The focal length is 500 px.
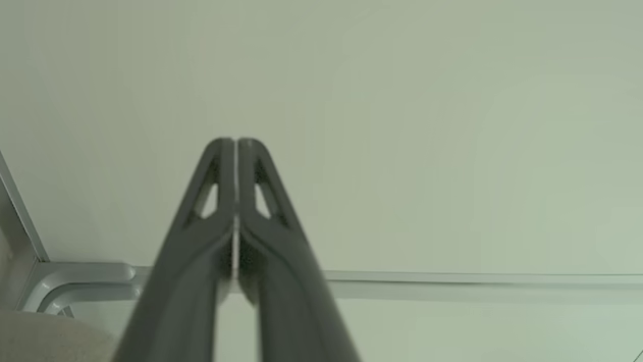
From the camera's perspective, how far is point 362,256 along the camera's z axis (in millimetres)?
885

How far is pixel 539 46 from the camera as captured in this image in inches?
24.66

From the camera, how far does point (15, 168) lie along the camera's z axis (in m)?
0.700

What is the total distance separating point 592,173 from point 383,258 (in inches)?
12.95

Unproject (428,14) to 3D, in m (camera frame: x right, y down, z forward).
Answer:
(0.124, -0.195, 0.592)

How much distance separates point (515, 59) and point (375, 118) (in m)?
0.179

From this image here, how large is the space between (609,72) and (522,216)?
0.844 feet

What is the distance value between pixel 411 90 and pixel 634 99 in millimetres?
274

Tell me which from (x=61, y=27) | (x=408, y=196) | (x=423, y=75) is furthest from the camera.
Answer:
(x=408, y=196)

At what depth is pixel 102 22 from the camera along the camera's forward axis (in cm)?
55.8

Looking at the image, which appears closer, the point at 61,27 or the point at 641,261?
the point at 61,27

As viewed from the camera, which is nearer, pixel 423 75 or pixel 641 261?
pixel 423 75

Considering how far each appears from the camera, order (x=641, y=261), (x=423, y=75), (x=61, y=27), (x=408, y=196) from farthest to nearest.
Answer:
(x=641, y=261) → (x=408, y=196) → (x=423, y=75) → (x=61, y=27)

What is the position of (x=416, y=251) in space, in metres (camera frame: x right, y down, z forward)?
(0.152, 0.113, 0.880)

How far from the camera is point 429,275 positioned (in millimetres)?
926

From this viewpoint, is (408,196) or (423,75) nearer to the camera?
(423,75)

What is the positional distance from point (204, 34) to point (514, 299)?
2.320 ft

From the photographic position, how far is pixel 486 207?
81.8 cm

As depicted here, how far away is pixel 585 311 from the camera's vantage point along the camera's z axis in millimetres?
988

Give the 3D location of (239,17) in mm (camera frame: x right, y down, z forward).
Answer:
(-95, -197, 574)

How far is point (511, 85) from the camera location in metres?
0.663

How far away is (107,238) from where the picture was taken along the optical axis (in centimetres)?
81.6

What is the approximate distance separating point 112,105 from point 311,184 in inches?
12.45
